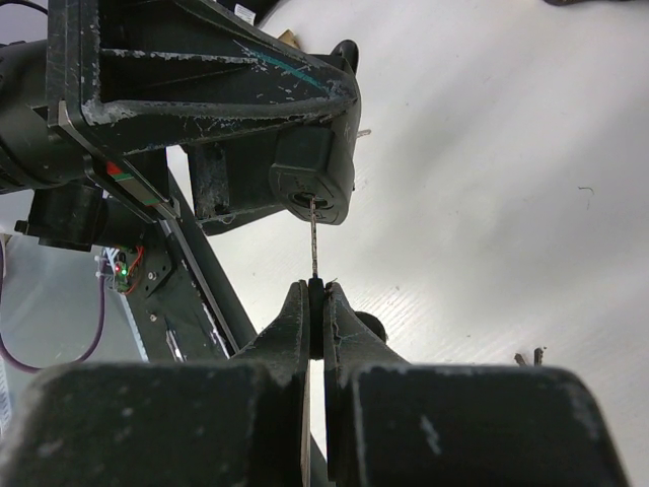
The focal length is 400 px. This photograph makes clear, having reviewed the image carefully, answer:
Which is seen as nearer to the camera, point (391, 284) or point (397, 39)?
point (391, 284)

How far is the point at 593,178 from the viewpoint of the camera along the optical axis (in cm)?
28.0

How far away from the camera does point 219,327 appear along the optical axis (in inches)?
17.70

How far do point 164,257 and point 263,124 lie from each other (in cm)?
41.8

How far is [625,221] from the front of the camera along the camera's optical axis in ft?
0.874

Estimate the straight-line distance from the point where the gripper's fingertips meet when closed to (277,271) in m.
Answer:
0.274

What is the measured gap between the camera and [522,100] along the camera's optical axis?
31.4 centimetres

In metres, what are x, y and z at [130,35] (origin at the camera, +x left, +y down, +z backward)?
(0.068, -0.073, -0.137)

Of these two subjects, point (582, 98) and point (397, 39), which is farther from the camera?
point (397, 39)

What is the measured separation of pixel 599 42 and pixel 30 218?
0.547 metres

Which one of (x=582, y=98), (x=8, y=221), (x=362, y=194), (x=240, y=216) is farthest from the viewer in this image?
(x=8, y=221)

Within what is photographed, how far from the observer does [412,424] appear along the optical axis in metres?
0.032

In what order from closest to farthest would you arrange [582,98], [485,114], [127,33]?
[127,33] < [582,98] < [485,114]

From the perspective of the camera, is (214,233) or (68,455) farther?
(214,233)

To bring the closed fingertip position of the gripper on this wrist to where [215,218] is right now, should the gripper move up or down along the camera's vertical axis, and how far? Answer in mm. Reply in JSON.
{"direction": "up", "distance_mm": 29}

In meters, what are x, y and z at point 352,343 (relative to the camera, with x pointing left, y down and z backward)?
(-0.006, 0.022, -0.088)

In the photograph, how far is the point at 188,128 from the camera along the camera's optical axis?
124 mm

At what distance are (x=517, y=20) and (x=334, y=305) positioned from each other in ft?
1.099

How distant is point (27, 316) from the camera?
69.2 centimetres

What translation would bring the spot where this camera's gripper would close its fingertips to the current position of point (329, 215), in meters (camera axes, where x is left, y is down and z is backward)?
(-0.004, -0.029, -0.016)

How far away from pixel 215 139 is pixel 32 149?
0.080 meters

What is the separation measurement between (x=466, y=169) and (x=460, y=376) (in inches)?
12.71

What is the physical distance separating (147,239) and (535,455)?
21.85 inches

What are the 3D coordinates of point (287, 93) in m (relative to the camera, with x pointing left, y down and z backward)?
(0.012, -0.050, -0.130)

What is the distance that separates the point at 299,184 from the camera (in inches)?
5.54

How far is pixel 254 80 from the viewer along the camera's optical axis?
0.132 metres

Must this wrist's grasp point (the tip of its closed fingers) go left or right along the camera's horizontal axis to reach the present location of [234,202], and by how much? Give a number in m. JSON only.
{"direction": "left", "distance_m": 0.041}
